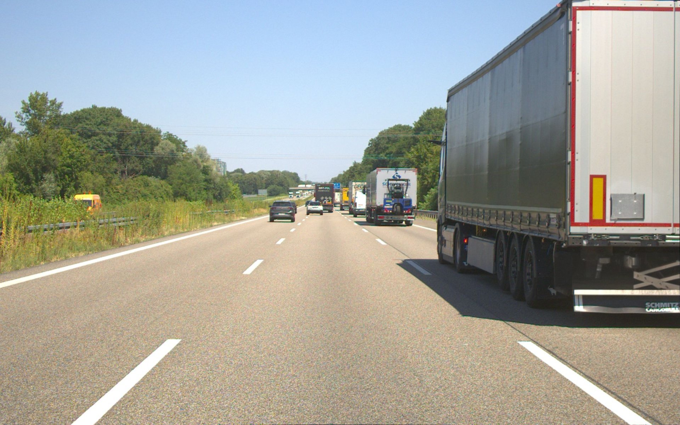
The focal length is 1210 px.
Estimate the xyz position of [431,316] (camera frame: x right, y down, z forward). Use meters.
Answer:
(1.28, 1.46, 16.61)

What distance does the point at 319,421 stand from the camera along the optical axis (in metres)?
8.56

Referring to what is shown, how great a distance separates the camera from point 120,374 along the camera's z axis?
10.8m

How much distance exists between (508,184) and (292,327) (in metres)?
6.45

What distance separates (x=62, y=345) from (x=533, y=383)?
16.8 ft

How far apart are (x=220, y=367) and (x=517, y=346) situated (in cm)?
362

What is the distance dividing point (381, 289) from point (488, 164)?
3356 millimetres

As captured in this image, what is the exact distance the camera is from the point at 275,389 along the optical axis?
33.1 feet

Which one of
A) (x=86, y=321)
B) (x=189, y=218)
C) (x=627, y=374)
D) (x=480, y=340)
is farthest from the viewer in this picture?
(x=189, y=218)

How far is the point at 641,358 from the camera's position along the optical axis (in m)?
12.3

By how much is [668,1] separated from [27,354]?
776cm

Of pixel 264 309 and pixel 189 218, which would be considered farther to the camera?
pixel 189 218

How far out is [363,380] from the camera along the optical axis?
34.7ft

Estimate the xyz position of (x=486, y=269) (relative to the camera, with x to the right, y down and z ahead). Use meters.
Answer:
(2.93, 1.20, 23.90)

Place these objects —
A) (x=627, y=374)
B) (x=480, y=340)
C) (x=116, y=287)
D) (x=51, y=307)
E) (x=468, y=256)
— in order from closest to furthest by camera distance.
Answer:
1. (x=627, y=374)
2. (x=480, y=340)
3. (x=51, y=307)
4. (x=116, y=287)
5. (x=468, y=256)

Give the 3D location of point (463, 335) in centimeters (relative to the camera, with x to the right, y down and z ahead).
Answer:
(148, 149, 1427)

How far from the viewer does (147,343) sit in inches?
519

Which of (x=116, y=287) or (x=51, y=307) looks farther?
(x=116, y=287)

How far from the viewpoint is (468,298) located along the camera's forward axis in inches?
769

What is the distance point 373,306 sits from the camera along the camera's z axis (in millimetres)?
17712

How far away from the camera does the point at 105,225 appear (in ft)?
124

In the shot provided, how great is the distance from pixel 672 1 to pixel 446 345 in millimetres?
4486

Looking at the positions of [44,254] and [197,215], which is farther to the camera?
[197,215]
